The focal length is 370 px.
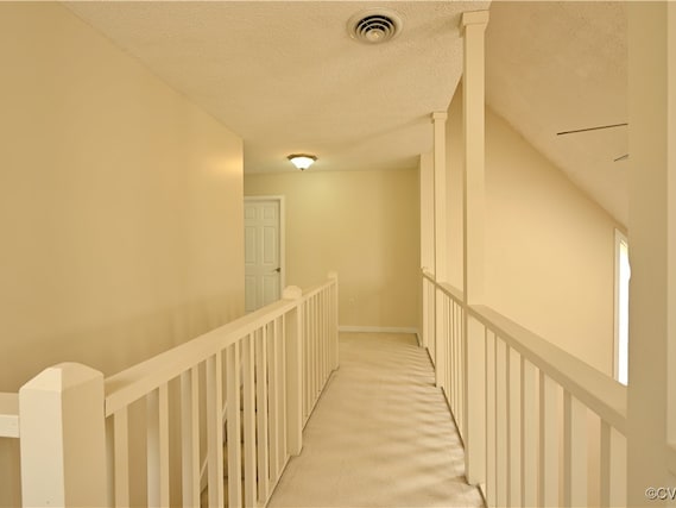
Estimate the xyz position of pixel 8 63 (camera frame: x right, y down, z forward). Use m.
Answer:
(-1.22, -0.71, 1.37)

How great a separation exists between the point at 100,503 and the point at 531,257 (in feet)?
15.5

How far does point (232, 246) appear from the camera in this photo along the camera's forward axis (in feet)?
11.1

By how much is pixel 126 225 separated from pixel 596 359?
4.98m

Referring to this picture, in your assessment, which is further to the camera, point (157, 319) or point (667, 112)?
point (157, 319)

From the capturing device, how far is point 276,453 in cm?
188

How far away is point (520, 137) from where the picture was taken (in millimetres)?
4425

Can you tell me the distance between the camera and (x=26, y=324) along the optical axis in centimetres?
143

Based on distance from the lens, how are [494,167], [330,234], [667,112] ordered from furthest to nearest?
1. [330,234]
2. [494,167]
3. [667,112]

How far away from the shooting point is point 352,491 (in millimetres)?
1838

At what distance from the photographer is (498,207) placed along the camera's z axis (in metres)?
4.49

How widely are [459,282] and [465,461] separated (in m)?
3.05

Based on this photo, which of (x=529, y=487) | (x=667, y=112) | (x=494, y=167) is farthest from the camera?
(x=494, y=167)

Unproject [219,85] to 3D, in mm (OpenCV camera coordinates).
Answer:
(-778, -1108, 2416)

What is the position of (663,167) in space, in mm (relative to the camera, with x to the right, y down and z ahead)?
(461, -123, 517)

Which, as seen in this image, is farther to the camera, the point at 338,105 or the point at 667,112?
the point at 338,105

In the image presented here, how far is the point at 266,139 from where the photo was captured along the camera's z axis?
3777 mm

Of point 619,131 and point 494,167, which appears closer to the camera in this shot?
point 619,131

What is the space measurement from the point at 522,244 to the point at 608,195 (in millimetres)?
997

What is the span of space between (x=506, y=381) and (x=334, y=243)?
4275 mm

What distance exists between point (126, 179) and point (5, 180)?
67cm

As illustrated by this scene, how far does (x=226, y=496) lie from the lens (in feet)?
6.99

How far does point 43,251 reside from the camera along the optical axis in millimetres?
1512
